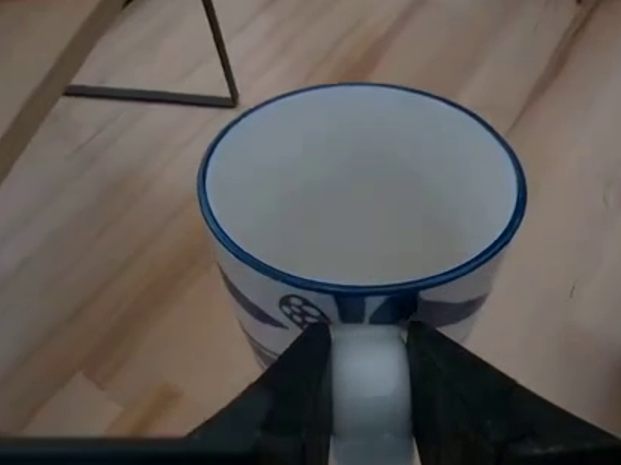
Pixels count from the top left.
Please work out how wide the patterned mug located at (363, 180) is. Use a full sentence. The width across the patterned mug located at (363, 180) works out to 0.074 m.
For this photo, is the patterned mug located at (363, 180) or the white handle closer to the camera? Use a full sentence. Between the patterned mug located at (363, 180) and the white handle, the one that comes first in depth is the white handle.
